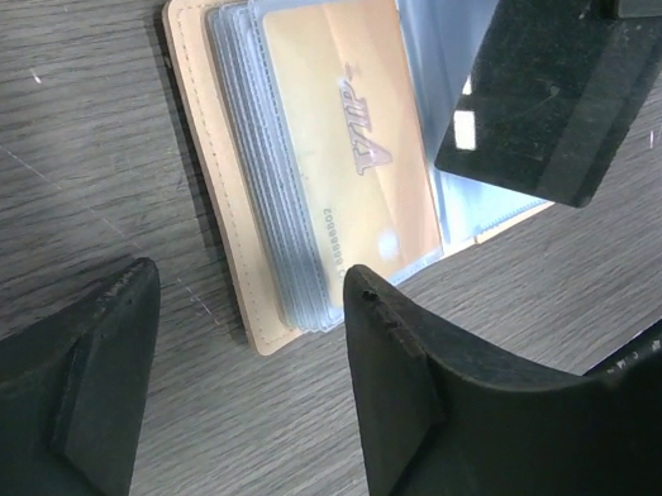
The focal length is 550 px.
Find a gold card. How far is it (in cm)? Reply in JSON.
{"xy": [334, 42], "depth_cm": 15.7}
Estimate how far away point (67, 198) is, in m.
0.140
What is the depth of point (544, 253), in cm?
23.6
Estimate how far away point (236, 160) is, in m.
0.151
